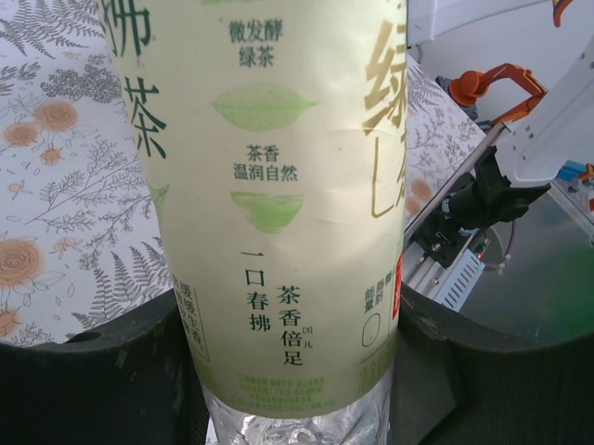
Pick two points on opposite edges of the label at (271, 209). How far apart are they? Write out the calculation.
Actual size ≈ 5.0 cm
Endpoints: (156, 209), (403, 209)
Size in pixels = 403 - 156 = 247 px
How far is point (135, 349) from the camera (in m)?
0.067
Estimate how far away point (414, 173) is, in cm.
59.0
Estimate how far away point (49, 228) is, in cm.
35.7
